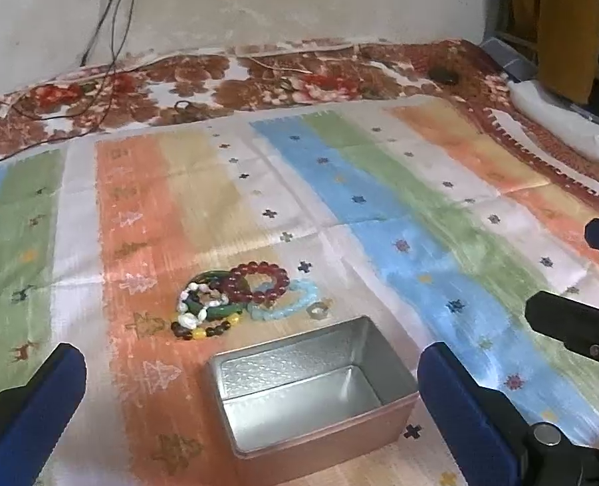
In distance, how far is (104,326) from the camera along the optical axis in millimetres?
384

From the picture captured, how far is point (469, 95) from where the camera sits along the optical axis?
1.036m

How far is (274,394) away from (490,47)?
136.5 centimetres

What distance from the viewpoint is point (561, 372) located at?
365mm

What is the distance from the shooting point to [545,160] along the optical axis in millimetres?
811

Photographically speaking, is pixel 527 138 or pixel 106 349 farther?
pixel 527 138

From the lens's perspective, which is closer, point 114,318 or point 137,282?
point 114,318

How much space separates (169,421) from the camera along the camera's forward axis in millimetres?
310

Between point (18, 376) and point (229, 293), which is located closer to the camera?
point (18, 376)

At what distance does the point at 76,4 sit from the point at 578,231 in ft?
3.991

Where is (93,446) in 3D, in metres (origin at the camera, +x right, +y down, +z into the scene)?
(-0.165, 0.171, 0.276)

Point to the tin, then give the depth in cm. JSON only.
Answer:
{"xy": [312, 398], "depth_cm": 34.2}

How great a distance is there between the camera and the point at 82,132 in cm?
75.7

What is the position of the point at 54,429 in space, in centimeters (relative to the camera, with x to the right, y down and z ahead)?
(-6.0, 4.7, 8.1)

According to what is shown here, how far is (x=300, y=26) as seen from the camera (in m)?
1.075

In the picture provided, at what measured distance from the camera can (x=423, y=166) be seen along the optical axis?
0.720 meters

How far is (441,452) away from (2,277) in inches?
20.69

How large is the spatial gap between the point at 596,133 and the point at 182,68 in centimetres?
109.2
